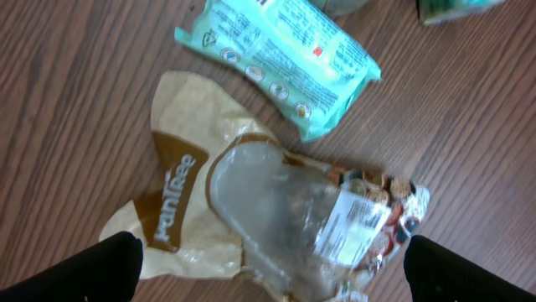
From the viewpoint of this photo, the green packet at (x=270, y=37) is 7 inches away.
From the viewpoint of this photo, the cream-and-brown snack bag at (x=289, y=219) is 8 inches away.
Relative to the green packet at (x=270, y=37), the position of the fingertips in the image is lower.
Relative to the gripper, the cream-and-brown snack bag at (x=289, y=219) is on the right.
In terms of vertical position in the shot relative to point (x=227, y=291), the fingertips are further up.
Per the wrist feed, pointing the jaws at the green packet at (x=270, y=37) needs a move up.
